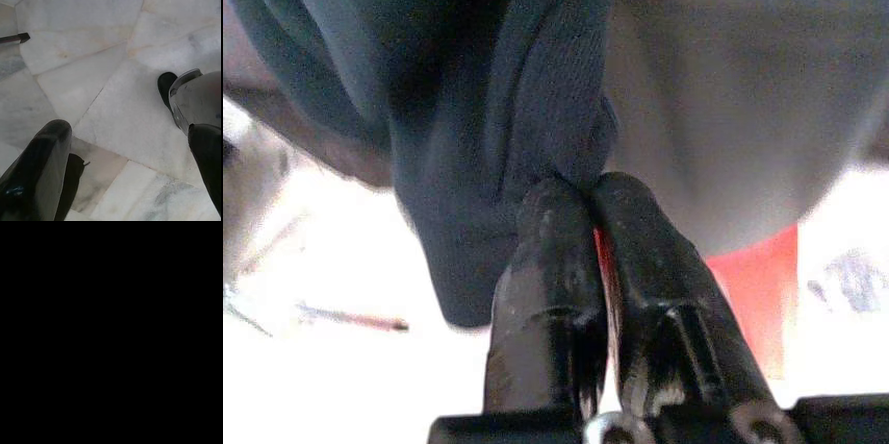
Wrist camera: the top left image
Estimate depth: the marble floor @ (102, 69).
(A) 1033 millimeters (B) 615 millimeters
B
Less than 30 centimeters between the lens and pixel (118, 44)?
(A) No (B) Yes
A
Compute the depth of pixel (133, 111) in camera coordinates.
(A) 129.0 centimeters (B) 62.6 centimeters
B
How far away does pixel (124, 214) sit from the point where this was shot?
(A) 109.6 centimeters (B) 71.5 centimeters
B
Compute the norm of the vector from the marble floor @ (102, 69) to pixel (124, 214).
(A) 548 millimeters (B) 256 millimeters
A
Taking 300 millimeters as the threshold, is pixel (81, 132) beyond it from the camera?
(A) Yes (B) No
A
